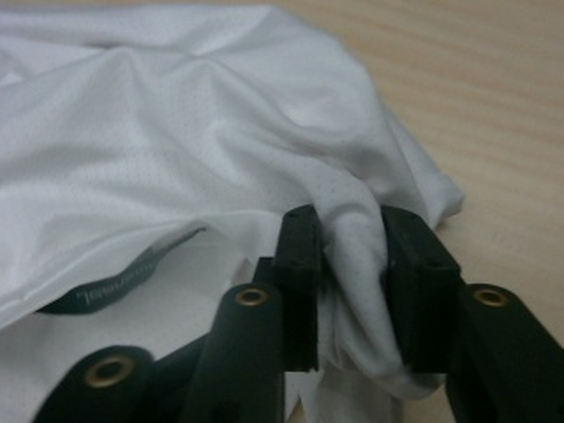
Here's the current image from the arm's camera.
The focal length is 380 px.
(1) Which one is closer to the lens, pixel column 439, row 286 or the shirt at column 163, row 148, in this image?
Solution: Pixel column 439, row 286
